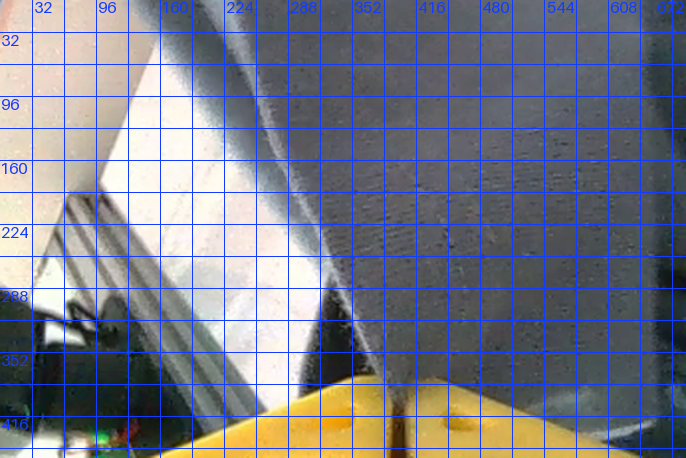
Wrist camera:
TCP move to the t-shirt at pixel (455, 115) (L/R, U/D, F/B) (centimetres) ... 0.8 right; 2.2 up; 3.8 forward
